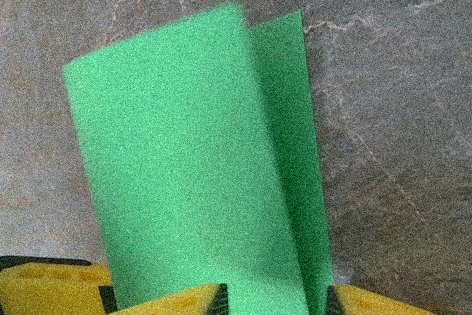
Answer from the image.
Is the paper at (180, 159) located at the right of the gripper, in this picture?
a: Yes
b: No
b
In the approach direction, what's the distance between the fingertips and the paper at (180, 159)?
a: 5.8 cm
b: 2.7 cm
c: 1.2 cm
b
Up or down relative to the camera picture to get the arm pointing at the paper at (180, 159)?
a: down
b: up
b
